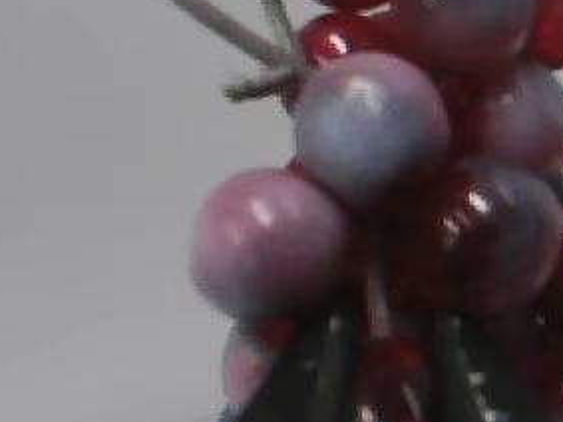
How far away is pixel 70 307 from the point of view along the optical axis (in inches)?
20.89

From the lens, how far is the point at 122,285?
0.538 m

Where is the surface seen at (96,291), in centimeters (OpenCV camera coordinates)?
(-9.6, 4.2, 53.3)

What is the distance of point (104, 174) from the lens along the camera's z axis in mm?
491

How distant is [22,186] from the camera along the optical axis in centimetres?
47.4

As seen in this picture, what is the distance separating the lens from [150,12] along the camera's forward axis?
17.61 inches

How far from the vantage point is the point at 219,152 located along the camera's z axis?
0.515 metres

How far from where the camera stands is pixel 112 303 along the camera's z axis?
542mm

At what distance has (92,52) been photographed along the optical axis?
44.8 centimetres

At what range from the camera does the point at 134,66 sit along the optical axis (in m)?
0.462
